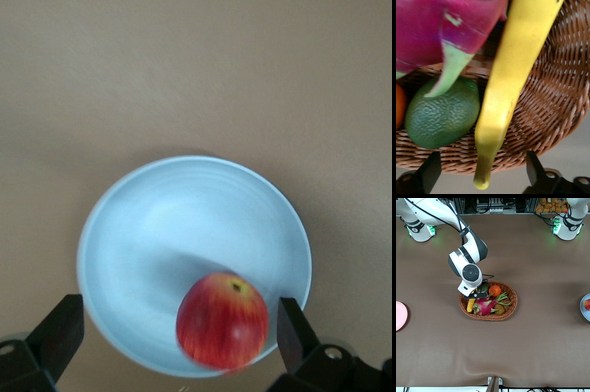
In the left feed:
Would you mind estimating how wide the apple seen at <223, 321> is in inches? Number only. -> 2.9
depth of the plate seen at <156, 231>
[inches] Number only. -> 11.6
